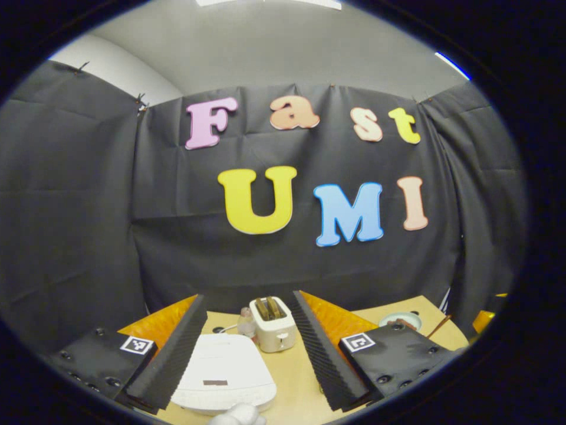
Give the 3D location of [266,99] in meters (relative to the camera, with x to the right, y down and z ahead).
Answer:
(-0.061, -0.735, 0.900)

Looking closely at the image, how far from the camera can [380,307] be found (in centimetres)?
77.9

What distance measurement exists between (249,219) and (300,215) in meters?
0.24

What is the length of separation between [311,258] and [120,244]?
3.218 feet

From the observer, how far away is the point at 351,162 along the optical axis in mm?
877

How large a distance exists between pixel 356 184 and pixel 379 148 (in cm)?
29.4

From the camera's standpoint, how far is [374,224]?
2.876ft

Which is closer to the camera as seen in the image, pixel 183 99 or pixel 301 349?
pixel 301 349

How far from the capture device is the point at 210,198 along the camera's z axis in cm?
85.8

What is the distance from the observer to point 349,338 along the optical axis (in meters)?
0.08

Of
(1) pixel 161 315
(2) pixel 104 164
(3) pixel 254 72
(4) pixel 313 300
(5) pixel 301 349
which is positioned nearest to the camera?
(1) pixel 161 315

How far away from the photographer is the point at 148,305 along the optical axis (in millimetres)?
785

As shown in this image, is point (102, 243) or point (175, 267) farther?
point (175, 267)

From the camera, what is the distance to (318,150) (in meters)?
0.88

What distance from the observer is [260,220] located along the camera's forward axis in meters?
0.86

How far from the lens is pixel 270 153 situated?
881 mm

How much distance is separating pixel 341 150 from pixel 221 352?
3.528 ft

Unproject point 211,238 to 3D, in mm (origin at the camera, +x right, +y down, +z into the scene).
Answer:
(-342, 145, 849)

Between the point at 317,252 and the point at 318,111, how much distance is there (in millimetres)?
836

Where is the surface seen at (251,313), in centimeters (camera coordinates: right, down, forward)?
(-10.4, 44.7, 62.8)

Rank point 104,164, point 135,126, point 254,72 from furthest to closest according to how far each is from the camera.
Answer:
1. point 254,72
2. point 135,126
3. point 104,164

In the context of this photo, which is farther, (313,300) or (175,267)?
(175,267)

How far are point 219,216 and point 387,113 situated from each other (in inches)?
48.24
